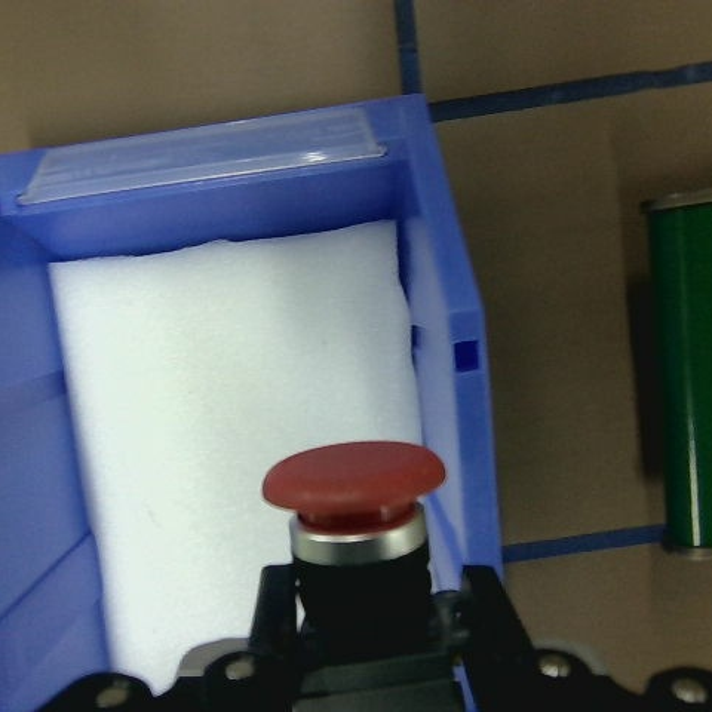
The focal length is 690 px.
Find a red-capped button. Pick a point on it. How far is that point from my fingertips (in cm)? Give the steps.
Where the fingertips would meet: at (388, 605), depth ≈ 16.0 cm
Red-capped button: at (346, 488), depth ≈ 15.0 cm
Forward = object depth - fingertip depth = 15.0 - 16.0 = -1.0 cm
Right of the fingertips ≈ -1.0 cm
Down from the fingertips ≈ -2.9 cm
Distance = √(forward² + right² + down²) = √((-1.0)² + (-1.0)² + (-2.9)²) = 3.2 cm
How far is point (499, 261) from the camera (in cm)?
36.1
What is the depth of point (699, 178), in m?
0.356
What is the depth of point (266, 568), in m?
0.155
